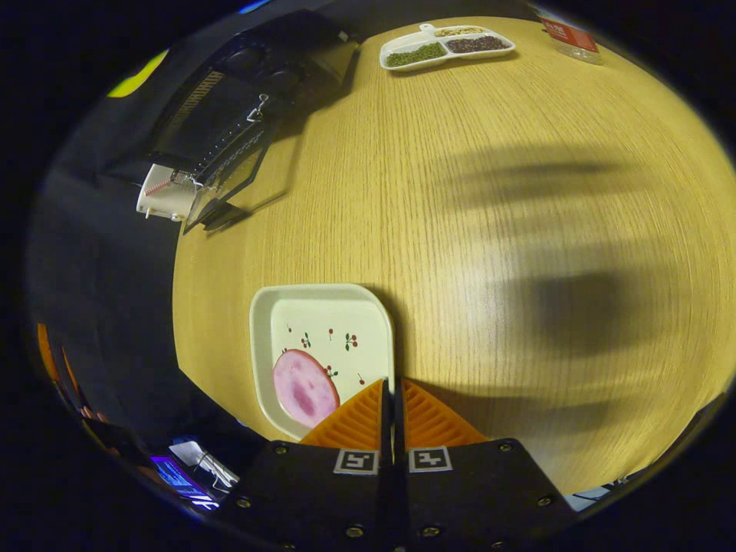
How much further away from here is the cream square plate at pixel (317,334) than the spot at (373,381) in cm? 2.8 centimeters
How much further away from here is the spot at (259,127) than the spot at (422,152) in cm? 7.9 centimeters
